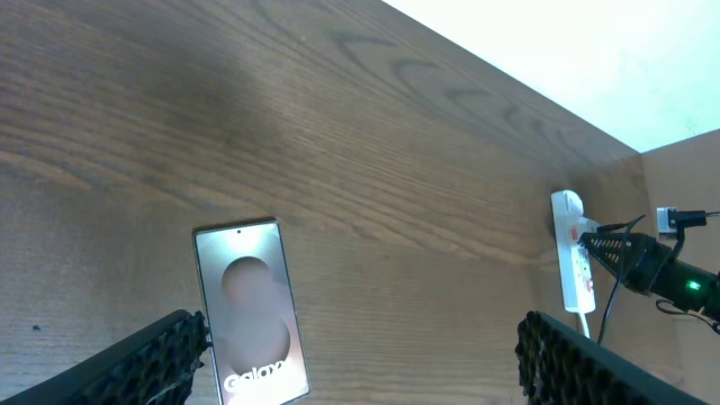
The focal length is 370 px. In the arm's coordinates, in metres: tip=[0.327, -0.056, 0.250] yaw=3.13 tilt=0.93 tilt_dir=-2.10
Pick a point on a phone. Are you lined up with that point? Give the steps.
Phone: at (259, 360)
Spot straight below the gripper: (188, 323)
Gap right in the picture ≈ 0.060 m
Gap up in the picture ≈ -0.030 m
Picture right, in the arm's axes = (cos(yaw), sin(yaw)) = (cos(3.13), sin(3.13)) = (-1.000, 0.012)
Picture up, in the arm's axes = (-sin(yaw), cos(yaw)) = (-0.012, -1.000)
Move = gap right × picture right + gap up × picture up = 0.060 × (-1.000, 0.012) + (-0.030) × (-0.012, -1.000) = (-0.060, 0.031) m
Target = tip + move = (0.327, -0.056) + (-0.060, 0.031) = (0.267, -0.025) m
Distance to move = √((-0.060)² + 0.031²) = 0.068 m
Lined up (within 0.02 m)? 0.068 ≥ 0.02, so no
